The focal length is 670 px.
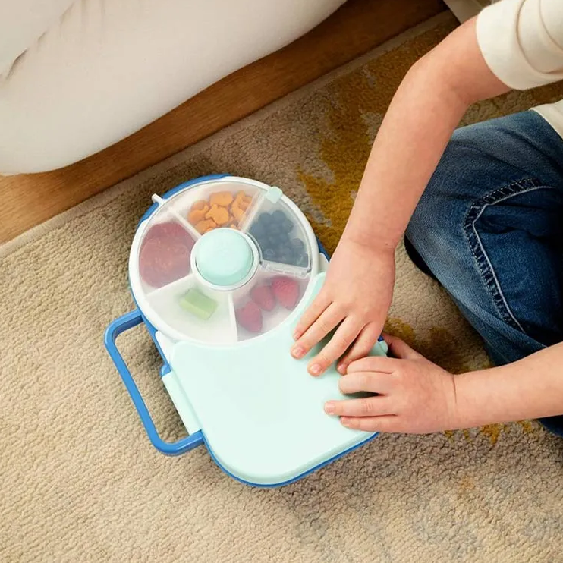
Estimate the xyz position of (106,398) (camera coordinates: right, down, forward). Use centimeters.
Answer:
(-20, 13, 75)

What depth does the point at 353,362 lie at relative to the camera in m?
0.64

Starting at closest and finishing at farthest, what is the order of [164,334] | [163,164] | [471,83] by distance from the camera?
[471,83] < [164,334] < [163,164]

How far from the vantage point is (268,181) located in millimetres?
832

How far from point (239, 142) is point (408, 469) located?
17.5 inches

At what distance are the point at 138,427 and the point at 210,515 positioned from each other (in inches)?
4.9

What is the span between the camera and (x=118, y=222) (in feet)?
2.63

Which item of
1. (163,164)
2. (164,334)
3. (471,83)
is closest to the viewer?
(471,83)

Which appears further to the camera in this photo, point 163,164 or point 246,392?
point 163,164

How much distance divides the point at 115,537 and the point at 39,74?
1.58 feet

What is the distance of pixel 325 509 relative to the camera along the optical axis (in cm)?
74

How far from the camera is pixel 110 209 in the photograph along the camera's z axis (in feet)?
2.64

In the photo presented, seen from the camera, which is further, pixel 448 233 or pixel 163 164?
pixel 163 164

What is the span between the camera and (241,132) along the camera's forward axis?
0.84m

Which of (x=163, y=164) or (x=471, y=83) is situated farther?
(x=163, y=164)

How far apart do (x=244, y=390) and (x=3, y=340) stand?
303 millimetres

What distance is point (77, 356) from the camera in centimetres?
76

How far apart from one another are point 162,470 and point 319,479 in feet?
0.58

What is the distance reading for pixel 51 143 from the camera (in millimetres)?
667

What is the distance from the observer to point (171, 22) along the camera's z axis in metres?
0.66

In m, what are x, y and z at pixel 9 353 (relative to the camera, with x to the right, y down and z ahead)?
(-0.31, 0.08, 0.76)

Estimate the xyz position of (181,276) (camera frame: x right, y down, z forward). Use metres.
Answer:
(-0.11, -0.01, 0.71)

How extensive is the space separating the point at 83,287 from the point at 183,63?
0.28 meters
